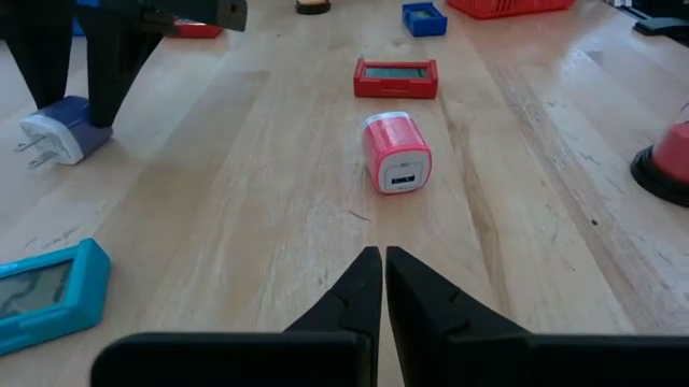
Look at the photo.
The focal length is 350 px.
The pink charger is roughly 1.2 in across.
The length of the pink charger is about 1.7 in.
